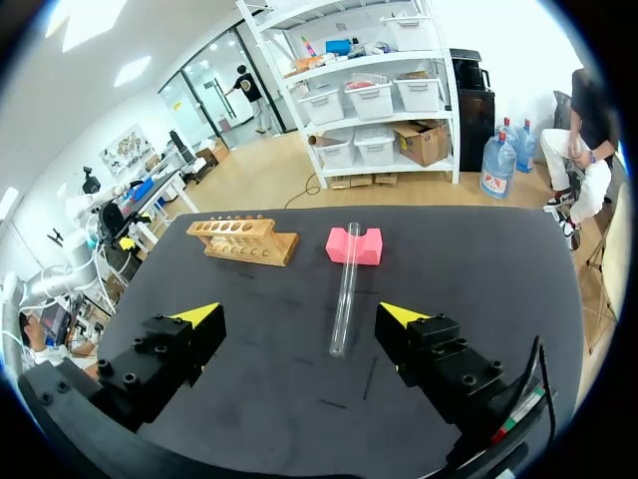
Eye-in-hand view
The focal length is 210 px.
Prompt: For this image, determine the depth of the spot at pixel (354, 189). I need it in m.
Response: 1.701 m.

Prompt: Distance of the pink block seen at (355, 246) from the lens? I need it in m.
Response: 0.312 m.

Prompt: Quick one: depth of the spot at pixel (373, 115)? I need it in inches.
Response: 45.8 in.

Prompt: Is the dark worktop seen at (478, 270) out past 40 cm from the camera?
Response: No.

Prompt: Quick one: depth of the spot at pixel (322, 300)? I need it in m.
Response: 0.302 m.

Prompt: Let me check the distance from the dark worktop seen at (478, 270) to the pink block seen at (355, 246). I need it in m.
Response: 0.201 m.

